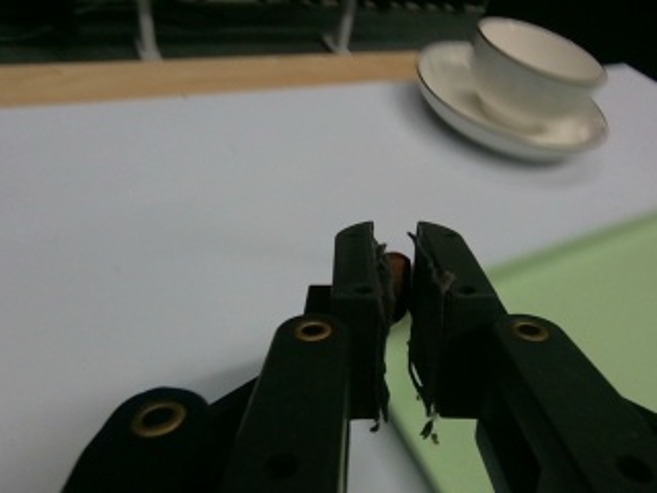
Measure pixel (288, 163) to pixel (567, 329), straight line. Measure in centimeters. Roughly is fine. Write numbers in words.
twenty-one centimetres
closer one? pixel (510, 284) / pixel (553, 352)
pixel (553, 352)
Pixel (204, 177) from pixel (206, 212), distance? Measure in centimeters. Roughly is fine. Write numbers in words.
three centimetres
Tell me how far into the scene pixel (567, 329) sits, measured from the camera. Measure in centimeters. Roughly is fine. Write numbers in words.
twenty-five centimetres
How far is it from pixel (510, 284) over to pixel (241, 181)? Measure in centimeters. Roughly is fine. Write numbers in words.
nineteen centimetres
Need depth of pixel (241, 181) from the camera. Measure in centimeters. Roughly is fine. Write numbers in words.
thirty centimetres
Tell me: pixel (288, 163) or pixel (206, 212), which is nearer the camera?
pixel (206, 212)
distance camera pixel (204, 177)
Measure in centimeters. Roughly is fine. Write numbers in words.
thirty centimetres
